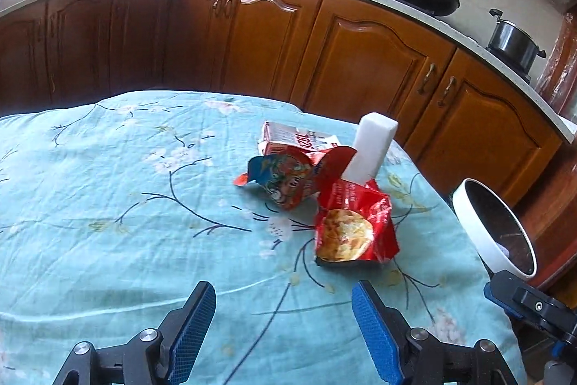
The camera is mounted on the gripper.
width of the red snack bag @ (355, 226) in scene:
6.0 centimetres
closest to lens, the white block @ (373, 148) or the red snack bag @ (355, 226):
The red snack bag
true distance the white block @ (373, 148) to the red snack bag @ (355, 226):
8.7 centimetres
